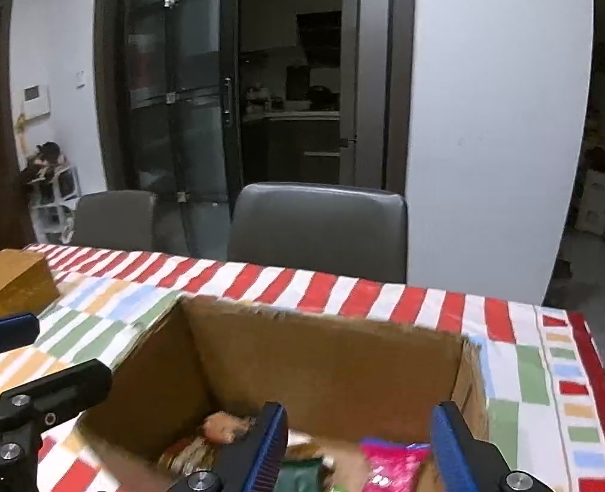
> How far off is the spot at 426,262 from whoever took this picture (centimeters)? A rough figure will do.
Approx. 134cm
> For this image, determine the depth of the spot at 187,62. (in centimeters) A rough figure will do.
Approx. 151cm
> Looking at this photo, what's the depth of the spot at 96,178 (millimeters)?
Approx. 1846mm
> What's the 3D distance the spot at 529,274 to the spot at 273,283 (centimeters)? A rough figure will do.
Approx. 106cm
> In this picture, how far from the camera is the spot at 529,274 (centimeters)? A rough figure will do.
Approx. 119cm
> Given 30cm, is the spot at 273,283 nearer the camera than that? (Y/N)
N
